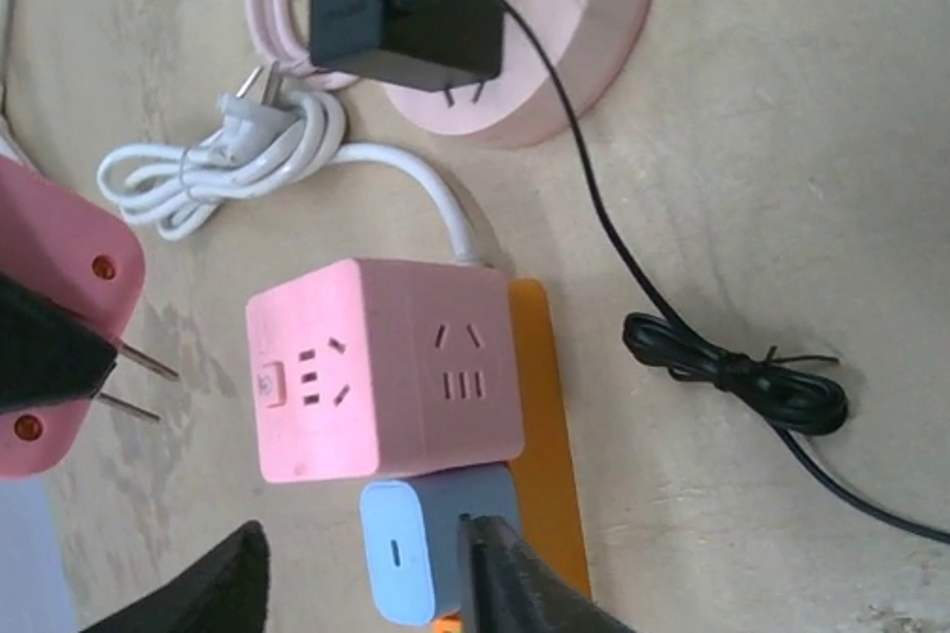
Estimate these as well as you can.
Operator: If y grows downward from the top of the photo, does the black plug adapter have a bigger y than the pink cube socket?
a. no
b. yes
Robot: a. no
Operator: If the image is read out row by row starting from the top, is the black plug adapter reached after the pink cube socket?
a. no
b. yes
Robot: a. no
